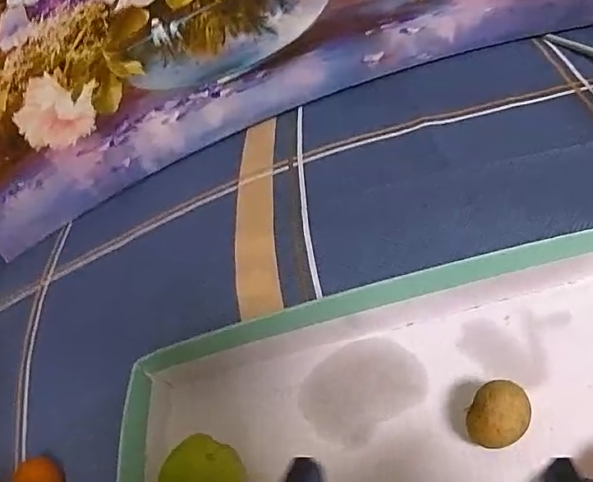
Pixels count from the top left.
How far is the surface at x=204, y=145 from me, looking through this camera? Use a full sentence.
The surface at x=204, y=145 appears at a camera distance of 16.2 inches.
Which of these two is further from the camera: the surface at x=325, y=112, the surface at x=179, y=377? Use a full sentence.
Between the surface at x=325, y=112 and the surface at x=179, y=377, the one lying at greater depth is the surface at x=325, y=112.
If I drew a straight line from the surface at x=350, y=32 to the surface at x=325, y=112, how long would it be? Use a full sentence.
In the real scene, the surface at x=350, y=32 and the surface at x=325, y=112 are separated by 2.5 inches, point to point.
